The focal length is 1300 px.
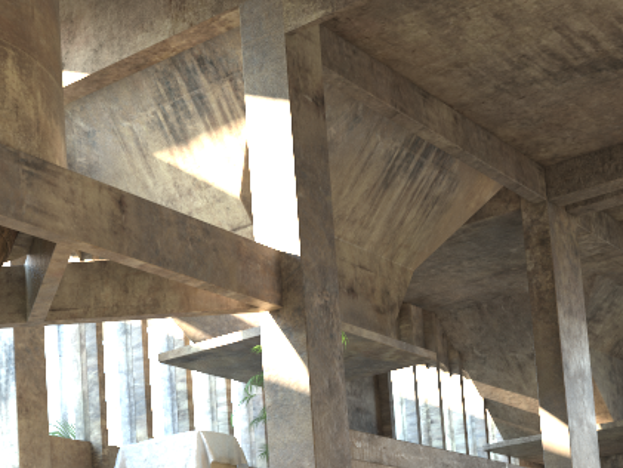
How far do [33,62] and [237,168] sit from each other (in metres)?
5.07

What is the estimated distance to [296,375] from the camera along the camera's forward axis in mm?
14239

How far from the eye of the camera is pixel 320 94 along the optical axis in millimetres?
15775

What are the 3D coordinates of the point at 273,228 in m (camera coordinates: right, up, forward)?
(-0.43, 0.05, 14.90)

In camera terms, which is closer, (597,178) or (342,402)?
(342,402)

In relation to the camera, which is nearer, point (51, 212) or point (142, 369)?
point (51, 212)

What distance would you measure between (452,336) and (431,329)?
28.2 inches

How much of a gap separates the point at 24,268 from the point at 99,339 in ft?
12.7

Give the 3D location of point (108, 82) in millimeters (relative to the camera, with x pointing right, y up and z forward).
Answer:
(-2614, 1905, 17421)

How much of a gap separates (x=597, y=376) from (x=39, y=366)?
44.0ft

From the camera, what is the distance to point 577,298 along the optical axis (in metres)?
21.5

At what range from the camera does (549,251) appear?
21.1 meters

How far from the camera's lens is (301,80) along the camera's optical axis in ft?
50.8

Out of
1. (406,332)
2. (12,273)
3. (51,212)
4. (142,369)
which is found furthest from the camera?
(406,332)

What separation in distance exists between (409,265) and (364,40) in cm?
466

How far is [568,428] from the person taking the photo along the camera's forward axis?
20.1m

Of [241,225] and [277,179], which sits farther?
[241,225]

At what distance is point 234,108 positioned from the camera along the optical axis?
16843 millimetres

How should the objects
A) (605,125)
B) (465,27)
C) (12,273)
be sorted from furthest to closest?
(605,125)
(465,27)
(12,273)

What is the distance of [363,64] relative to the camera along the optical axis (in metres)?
17.2

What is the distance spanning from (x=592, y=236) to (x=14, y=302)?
11944mm

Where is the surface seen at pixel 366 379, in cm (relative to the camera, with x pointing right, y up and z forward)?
(103, -267, 2436)

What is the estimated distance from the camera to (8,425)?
16.7m
